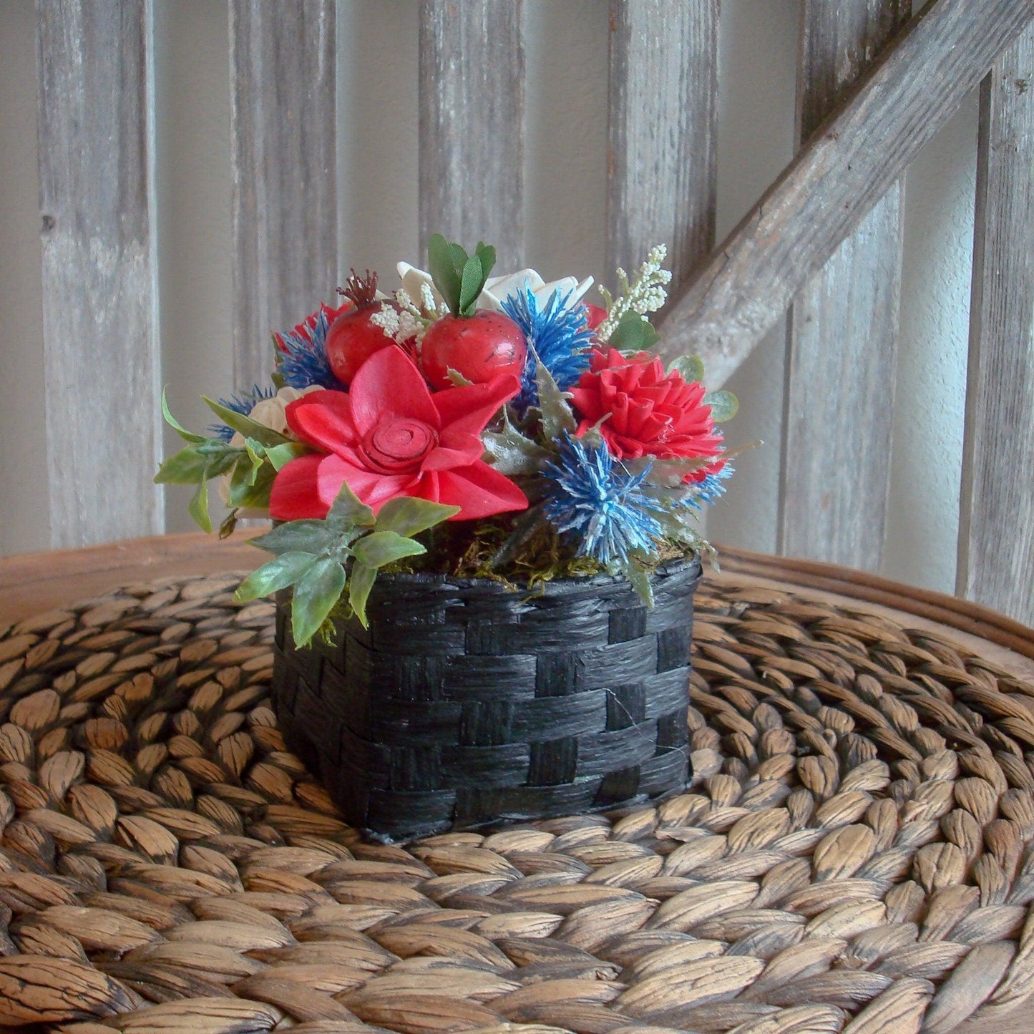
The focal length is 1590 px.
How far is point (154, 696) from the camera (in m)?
0.592
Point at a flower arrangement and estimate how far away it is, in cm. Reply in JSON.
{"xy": [465, 437], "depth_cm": 47.1}
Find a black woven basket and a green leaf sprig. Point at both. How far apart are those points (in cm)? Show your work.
Black woven basket: pixel (493, 700), depth: about 49.2 cm
Green leaf sprig: pixel (338, 555), depth: about 45.1 cm
Gap in the image plane: about 6.3 cm
Depth gap = 49.2 - 45.1 = 4.1 cm
Straight-line distance = sqrt(gap in the image plane^2 + depth gap^2) = sqrt(6.3^2 + 4.1^2) = 7.5 cm
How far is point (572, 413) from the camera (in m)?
0.488
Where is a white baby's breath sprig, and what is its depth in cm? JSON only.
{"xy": [637, 292], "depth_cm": 52.6}
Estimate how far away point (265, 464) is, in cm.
48.3
